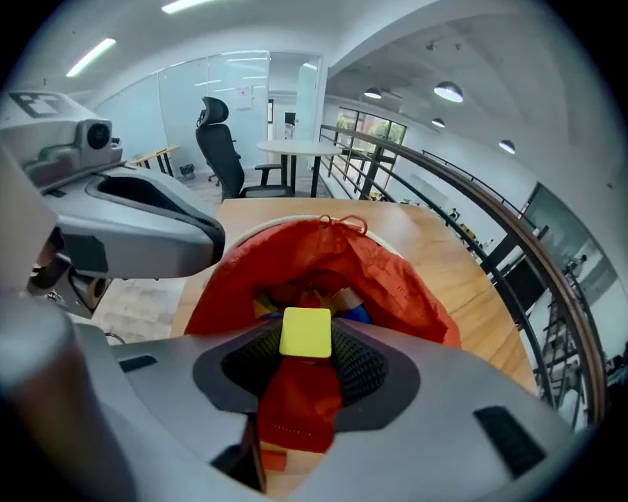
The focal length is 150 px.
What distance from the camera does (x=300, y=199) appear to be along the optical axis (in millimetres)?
579

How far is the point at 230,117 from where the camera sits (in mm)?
2041

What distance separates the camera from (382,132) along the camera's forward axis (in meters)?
5.110

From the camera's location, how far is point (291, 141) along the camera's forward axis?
1.698 m

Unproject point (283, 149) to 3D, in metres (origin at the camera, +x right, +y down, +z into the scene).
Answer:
(-0.289, -0.983, 1.273)

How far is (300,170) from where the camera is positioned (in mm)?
3246

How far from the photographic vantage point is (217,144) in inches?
28.66

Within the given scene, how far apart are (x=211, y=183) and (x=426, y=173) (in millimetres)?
8375

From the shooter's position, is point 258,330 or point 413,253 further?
point 413,253

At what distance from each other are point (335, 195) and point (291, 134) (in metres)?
4.058

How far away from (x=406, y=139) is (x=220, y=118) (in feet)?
25.521

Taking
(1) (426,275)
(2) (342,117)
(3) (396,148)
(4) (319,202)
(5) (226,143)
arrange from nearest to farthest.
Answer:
(1) (426,275), (4) (319,202), (5) (226,143), (3) (396,148), (2) (342,117)

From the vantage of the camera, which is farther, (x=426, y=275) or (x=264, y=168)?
(x=264, y=168)

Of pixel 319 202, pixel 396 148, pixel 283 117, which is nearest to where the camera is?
pixel 319 202

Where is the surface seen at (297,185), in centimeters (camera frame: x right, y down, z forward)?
(-30.4, -122.5, 266.4)

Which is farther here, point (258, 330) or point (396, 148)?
point (396, 148)

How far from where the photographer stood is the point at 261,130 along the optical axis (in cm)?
237.7

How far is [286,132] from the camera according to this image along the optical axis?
169.90 inches

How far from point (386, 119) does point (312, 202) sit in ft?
23.964

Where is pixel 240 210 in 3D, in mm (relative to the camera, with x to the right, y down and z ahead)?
(-259, -143, 488)

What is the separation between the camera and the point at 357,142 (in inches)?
210.76

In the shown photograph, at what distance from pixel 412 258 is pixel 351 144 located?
6.828 metres

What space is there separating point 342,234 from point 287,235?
5.7cm
